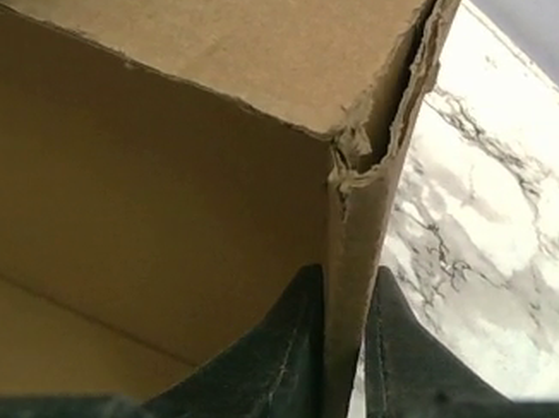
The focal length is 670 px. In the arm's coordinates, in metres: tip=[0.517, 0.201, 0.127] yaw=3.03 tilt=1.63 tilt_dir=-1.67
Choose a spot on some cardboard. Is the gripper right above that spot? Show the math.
Cardboard: at (227, 77)
Spot straight below the gripper: (349, 283)
Gap right in the picture: about -0.031 m
Gap up in the picture: about -0.024 m, ignoring height (the point only appears above the landing spot because of the viewpoint)
Picture right, in the arm's axes = (cos(yaw), sin(yaw)) = (cos(3.03), sin(3.03)) = (-0.994, 0.111)
Picture up, in the arm's axes = (-sin(yaw), cos(yaw)) = (-0.111, -0.994)
Move = gap right * picture right + gap up * picture up = -0.031 * (-0.994, 0.111) + (-0.024) * (-0.111, -0.994) = (0.033, 0.020) m
Goal = tip + move = (0.517, 0.201) + (0.033, 0.020) = (0.550, 0.221) m
Length of the move = sqrt(0.033^2 + 0.020^2) = 0.039 m
Lined up (within 0.02 m)? 0.039 >= 0.02, so no
